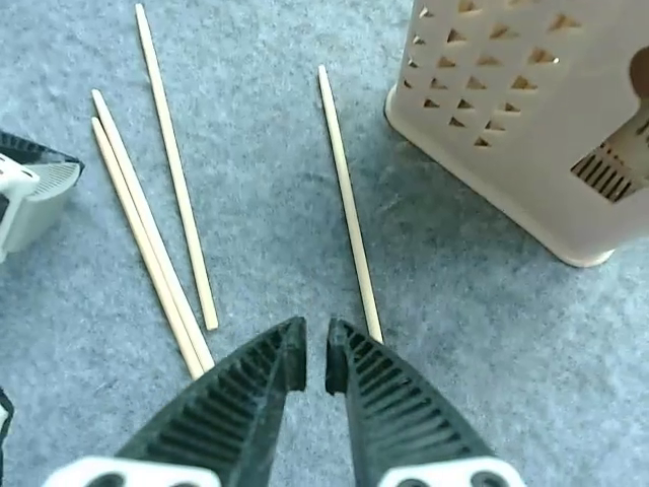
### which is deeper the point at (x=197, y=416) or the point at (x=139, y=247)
The point at (x=139, y=247)

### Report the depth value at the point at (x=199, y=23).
Approximately 26.7 centimeters

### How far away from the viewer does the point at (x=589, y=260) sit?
Approximately 23.1 centimeters

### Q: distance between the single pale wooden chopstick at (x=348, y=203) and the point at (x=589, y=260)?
Approximately 12.5 centimeters

